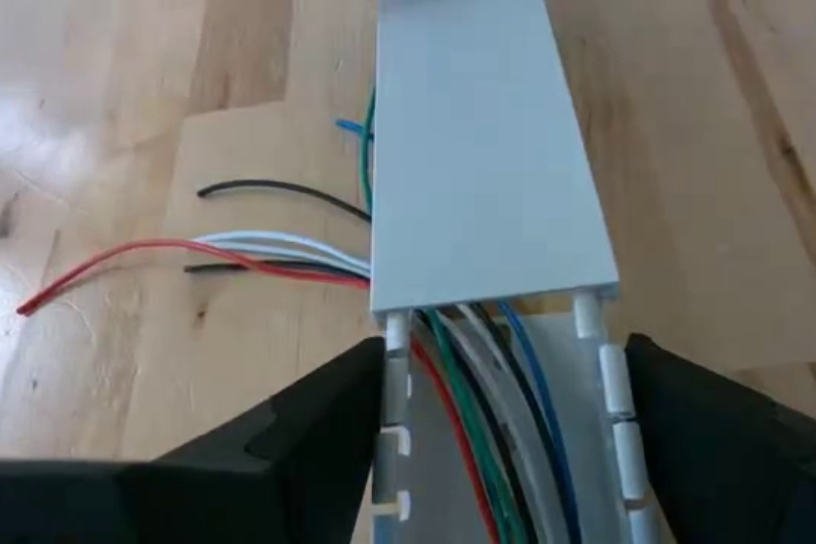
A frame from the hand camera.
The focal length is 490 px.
Relative to my gripper, is the slotted channel near x=609, y=396 on the left or the right? Easy: right.
Give me the range from the camera to the slotted channel near x=609, y=396. Measure in centimeters. About 9 cm from the camera.
